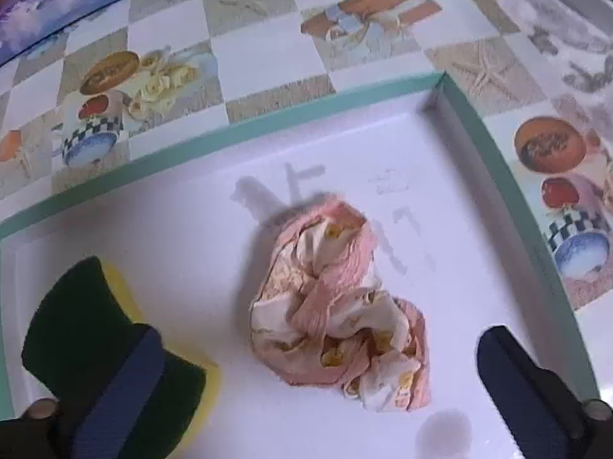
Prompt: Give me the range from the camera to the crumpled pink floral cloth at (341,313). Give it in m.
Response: The estimated depth of the crumpled pink floral cloth at (341,313) from the camera is 0.147 m.

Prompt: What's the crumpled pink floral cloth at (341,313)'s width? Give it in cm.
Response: The span of the crumpled pink floral cloth at (341,313) from edge to edge is 5.9 cm.

